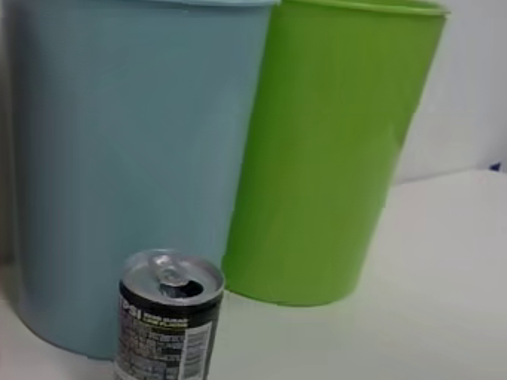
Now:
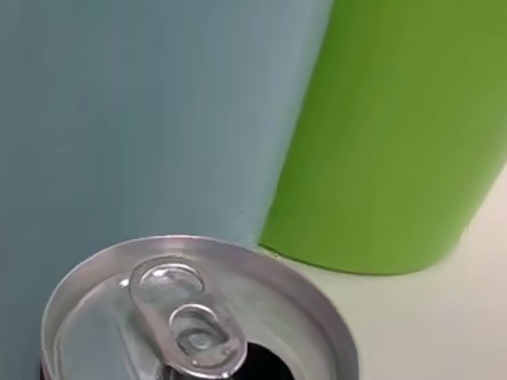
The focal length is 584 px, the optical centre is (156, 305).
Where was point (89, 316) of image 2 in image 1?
[135, 269]
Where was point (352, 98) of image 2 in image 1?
[267, 203]
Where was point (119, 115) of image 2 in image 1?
[146, 208]
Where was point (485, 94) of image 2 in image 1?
[336, 200]
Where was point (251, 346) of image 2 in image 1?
[190, 280]
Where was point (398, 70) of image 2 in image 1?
[288, 189]
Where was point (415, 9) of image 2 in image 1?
[291, 160]
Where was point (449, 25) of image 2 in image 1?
[309, 168]
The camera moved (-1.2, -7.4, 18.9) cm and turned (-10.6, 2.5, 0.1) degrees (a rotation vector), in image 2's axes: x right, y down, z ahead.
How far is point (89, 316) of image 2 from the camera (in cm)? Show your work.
Match in image 1: (135, 269)
Lens distortion: small
With the camera's turn undone = (135, 269) rotated by (10.6, -2.5, -0.1) degrees = (108, 158)
Parallax in y = 158 − 316 = -158 px
Pixels from centre = 158 − 305 = -147 px
Depth = (focal length × move down − pixels from centre × move ahead) ÷ parallax = (584 × (-7.4) − (-147) × 18.9) ÷ (-158) = (-4321.6 − (-2778.3)) ÷ (-158) = -1543.3 ÷ (-158) = 9.8 cm
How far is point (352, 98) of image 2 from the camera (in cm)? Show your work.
Match in image 1: (267, 203)
Lens distortion: small
With the camera's turn undone = (267, 203) rotated by (10.6, -2.5, -0.1) degrees = (245, 88)
Parallax in x = 245 − 352 = -107 px
Pixels from centre = 245 − 156 = 89 px
Depth = (focal length × move right − pixels from centre × move ahead) ÷ parallax = (584 × (-1.2) − 89 × 18.9) ÷ (-107) = (-700.8 − 1682.1) ÷ (-107) = -2382.9 ÷ (-107) = 22.3 cm
